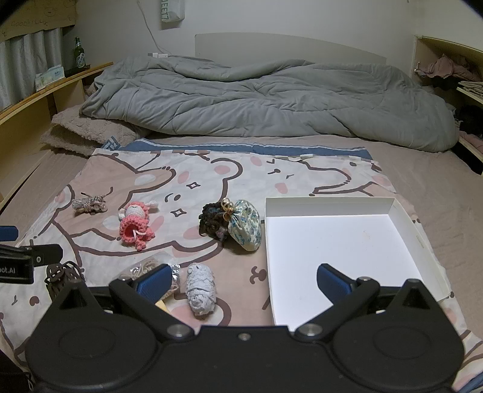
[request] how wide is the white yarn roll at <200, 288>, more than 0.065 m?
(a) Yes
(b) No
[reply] b
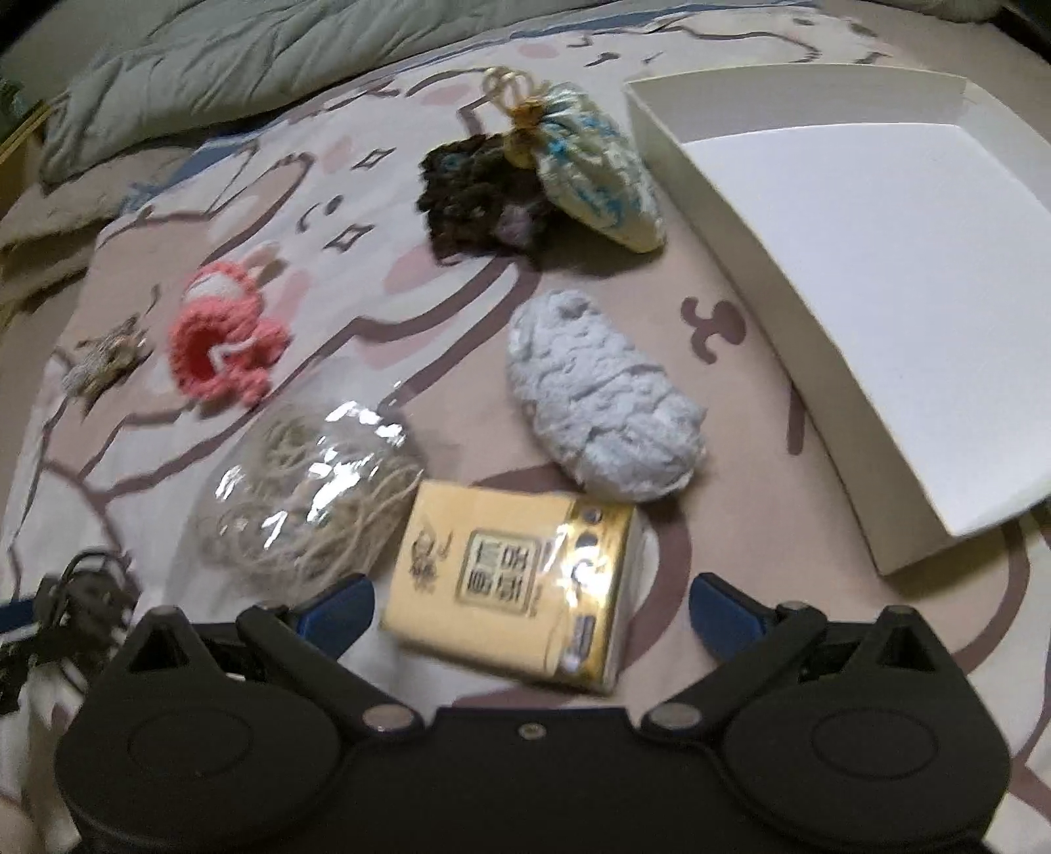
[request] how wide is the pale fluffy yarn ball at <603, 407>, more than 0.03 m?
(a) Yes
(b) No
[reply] a
